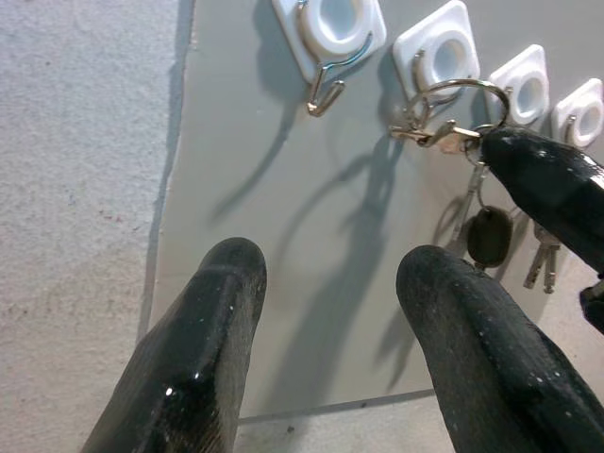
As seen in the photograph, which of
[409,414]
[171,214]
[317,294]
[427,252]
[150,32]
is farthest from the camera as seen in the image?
[409,414]

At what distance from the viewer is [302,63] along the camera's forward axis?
14.9 centimetres

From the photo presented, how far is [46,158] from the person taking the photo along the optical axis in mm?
127

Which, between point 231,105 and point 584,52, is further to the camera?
point 584,52

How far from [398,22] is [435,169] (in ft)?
0.236

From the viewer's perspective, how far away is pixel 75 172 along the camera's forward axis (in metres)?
0.132

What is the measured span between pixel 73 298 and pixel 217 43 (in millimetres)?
109

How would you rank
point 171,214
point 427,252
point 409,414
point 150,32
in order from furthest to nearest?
point 409,414 > point 171,214 > point 150,32 > point 427,252

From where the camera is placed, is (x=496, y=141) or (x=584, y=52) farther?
(x=584, y=52)

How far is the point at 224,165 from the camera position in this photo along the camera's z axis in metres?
0.151

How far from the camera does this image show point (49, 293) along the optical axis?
14.1cm

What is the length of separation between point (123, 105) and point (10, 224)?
5.5cm

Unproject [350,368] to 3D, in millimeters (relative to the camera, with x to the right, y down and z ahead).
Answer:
(26, 81, 221)

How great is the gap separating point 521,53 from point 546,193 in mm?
89

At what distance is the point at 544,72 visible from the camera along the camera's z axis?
7.72 inches

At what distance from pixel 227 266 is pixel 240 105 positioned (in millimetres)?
85

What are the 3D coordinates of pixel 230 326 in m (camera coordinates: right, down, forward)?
(-0.013, 0.017, 0.065)

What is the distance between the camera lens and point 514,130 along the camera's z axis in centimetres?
16.0

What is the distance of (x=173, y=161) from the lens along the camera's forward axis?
0.144 m

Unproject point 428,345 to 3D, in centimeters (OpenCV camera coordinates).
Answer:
(2.8, 2.7, 8.8)

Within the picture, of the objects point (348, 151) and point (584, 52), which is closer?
point (348, 151)

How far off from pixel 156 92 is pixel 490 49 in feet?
0.512

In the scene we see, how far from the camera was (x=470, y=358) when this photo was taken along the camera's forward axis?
6.6cm
